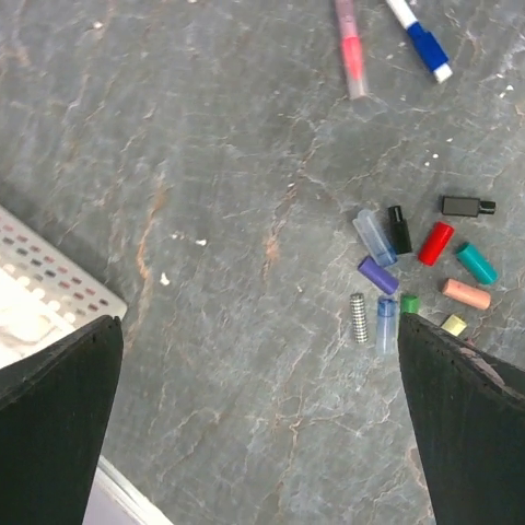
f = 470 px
Tell me whether the blue-and-white pen at x=426, y=44 is left or right of the end effector.
=> right
What's the range from the camera to the white perforated basket at x=78, y=300, in centimetres? Roughly is fine.
=> 37
How far would my fingertips travel in a straight line to get to the red pen cap, in centimetres? Roughly is fine.
=> 22
How far from the camera would you say the blue-and-white pen at x=426, y=44 is, in centimetres? Roughly is fine.
=> 30
Is the gripper pointing at the pink pen at x=351, y=49 tightly enough, meaning within 2.9 cm?
=> no
Could you work out how far sideways the hand must move to line up with the white perforated basket at x=78, y=300, in centimetres? Roughly is fine. Count left as positive.
=> +14
